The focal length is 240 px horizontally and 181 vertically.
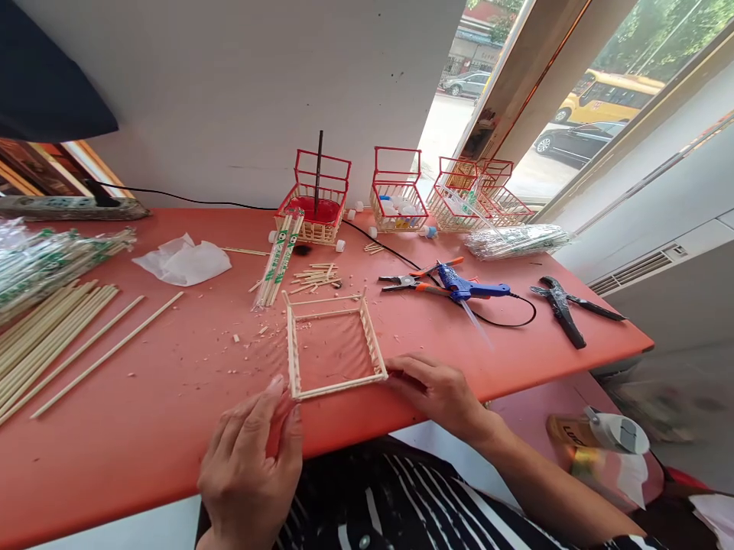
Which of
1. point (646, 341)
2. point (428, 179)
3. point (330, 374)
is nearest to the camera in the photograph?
point (330, 374)

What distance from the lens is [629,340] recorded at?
1.286 feet

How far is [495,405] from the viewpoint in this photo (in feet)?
2.056

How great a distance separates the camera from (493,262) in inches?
20.27

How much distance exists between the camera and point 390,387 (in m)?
0.280

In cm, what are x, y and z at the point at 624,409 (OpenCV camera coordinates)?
(88.3, 61.3, 74.3)

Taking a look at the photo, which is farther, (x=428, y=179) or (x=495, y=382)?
(x=428, y=179)

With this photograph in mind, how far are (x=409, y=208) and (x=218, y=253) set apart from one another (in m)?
0.360

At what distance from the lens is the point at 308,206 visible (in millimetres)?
474

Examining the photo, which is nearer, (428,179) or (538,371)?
(538,371)

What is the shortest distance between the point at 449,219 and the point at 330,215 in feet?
0.835

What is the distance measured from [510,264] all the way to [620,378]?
908mm

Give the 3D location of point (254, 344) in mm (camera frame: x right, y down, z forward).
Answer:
(-144, 119, 331)

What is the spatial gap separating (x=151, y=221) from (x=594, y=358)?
844mm

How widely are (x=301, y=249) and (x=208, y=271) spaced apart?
153 mm

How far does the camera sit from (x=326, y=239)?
46.2cm

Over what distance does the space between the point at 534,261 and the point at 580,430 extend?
505mm

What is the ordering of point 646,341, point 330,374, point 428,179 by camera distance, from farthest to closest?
point 428,179 → point 646,341 → point 330,374

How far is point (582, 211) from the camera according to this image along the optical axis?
0.941m

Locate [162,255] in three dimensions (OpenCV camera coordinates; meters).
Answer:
(-0.320, -0.040, 0.422)

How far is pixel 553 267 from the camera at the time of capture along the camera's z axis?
0.525 meters

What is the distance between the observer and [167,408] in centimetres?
27.8
